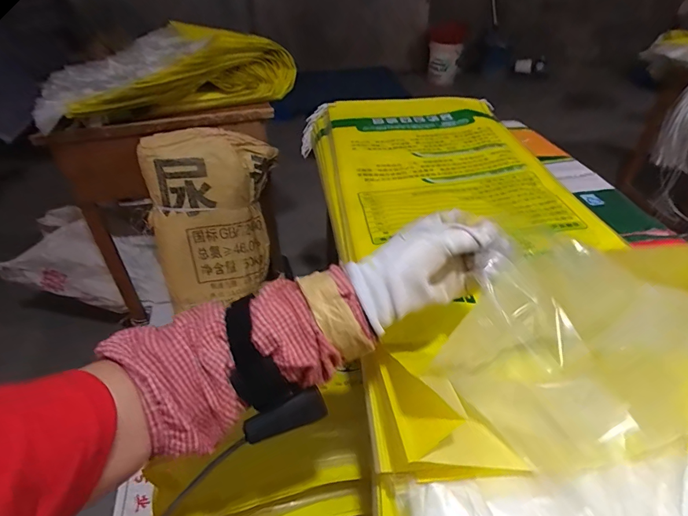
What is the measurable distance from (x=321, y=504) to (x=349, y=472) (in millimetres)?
63

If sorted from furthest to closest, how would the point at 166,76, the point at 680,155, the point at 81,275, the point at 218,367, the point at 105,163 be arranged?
the point at 680,155
the point at 81,275
the point at 105,163
the point at 166,76
the point at 218,367

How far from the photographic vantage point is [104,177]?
41.58 inches

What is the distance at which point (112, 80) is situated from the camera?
3.252ft

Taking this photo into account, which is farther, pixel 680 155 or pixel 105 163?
pixel 680 155

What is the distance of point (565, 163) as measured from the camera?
886 mm

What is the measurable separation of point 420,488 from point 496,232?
0.227 m

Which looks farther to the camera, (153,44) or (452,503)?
(153,44)

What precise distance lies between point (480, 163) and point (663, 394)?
55.1cm

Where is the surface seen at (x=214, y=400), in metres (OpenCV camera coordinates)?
(-0.096, 0.106, 0.303)

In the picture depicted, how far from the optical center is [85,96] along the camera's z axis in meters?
0.906

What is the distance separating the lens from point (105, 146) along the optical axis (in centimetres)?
100.0

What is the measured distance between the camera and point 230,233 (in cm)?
115.2

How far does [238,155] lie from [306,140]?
188 mm

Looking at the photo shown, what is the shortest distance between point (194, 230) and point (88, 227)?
442 mm

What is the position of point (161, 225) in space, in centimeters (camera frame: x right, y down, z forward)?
(-49.9, -8.8, 111.2)

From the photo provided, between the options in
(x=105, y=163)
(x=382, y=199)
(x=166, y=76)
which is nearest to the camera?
(x=382, y=199)

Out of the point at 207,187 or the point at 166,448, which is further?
the point at 207,187

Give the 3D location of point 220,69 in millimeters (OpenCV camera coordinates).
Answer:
(-300, -460, 992)

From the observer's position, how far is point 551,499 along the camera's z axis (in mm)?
331

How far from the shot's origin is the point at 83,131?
0.971m

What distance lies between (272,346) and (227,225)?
882mm

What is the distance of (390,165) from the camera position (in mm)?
796
